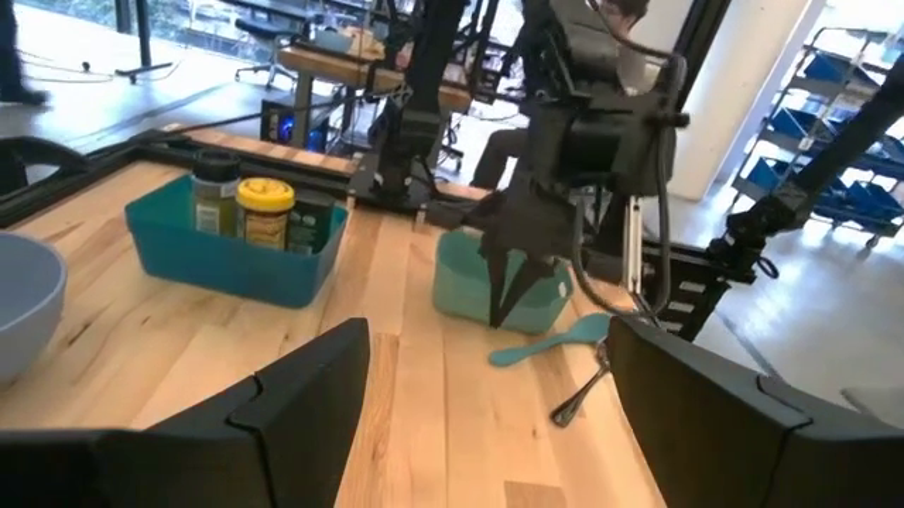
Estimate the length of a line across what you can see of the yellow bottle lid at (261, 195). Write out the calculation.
Real size ≈ 4.6 cm
Edges: (238, 195), (293, 195)
Size in pixels = 293 - 238 = 55 px
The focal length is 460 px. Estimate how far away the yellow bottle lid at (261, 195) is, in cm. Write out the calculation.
Distance = focal length × real size / size in pixels = 460 × 4.6 / 55 = 38.5 cm
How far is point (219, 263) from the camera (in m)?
0.42
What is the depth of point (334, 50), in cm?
184.3
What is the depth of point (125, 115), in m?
2.89
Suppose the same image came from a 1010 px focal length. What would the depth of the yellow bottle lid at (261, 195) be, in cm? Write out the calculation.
Distance = focal length × real size / size in pixels = 1010 × 4.6 / 55 = 84.5 cm
